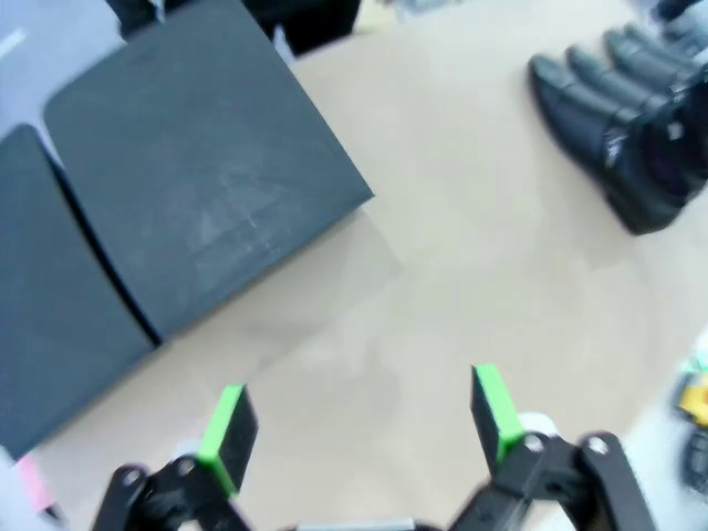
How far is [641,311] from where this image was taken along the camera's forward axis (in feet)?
1.355

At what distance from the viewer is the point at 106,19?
129.1 centimetres

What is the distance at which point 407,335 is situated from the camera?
376 mm

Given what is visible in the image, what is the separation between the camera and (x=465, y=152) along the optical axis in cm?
42.3

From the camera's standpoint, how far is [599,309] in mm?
406

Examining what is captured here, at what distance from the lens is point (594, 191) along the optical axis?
43.6 cm

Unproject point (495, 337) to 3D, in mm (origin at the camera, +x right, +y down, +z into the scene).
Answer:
(140, 67, 385)

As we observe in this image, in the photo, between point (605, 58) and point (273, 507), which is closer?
point (273, 507)

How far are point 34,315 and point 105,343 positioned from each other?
2.95 inches

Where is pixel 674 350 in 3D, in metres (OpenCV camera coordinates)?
(0.425, 0.105, 0.410)

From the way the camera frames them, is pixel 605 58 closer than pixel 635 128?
No

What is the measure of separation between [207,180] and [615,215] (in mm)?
468

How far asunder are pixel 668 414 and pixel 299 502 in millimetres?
644

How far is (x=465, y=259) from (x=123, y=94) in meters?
0.361

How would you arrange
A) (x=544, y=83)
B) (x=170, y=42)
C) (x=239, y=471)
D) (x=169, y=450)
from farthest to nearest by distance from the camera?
(x=544, y=83) → (x=169, y=450) → (x=170, y=42) → (x=239, y=471)

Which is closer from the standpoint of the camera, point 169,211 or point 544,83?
point 169,211

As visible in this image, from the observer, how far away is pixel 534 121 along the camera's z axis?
0.445m

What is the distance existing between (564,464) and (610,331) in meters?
0.401

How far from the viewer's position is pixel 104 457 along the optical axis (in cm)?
31.4

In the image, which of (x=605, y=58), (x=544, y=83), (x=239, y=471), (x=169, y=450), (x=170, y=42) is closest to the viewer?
(x=239, y=471)

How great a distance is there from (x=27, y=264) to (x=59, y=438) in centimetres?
18.9

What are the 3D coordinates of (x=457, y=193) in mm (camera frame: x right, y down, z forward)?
(107, -83, 411)

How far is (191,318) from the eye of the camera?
297 mm
